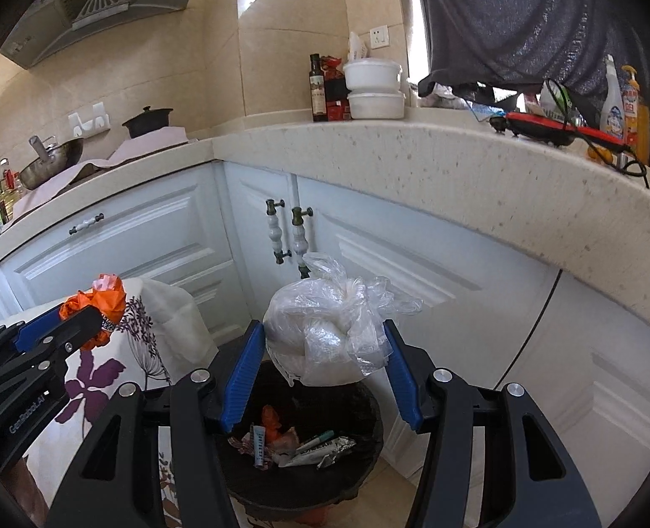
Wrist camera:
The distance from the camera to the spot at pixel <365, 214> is 27 cm.
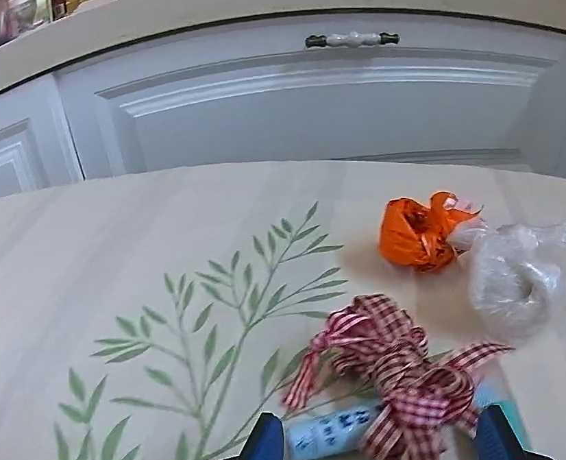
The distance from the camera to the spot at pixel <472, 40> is 51 cm.
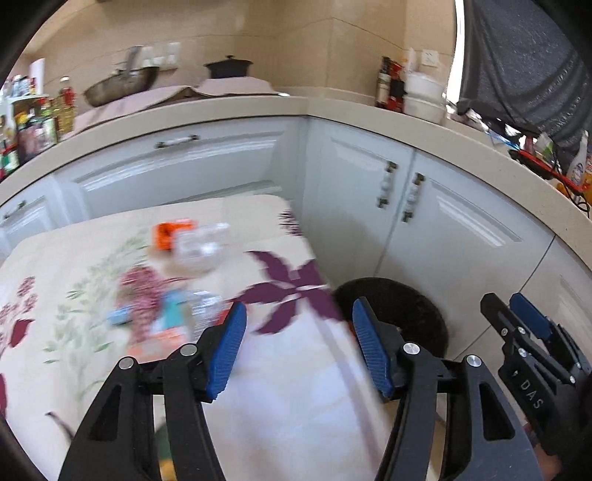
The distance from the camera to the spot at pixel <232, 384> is 15 cm.
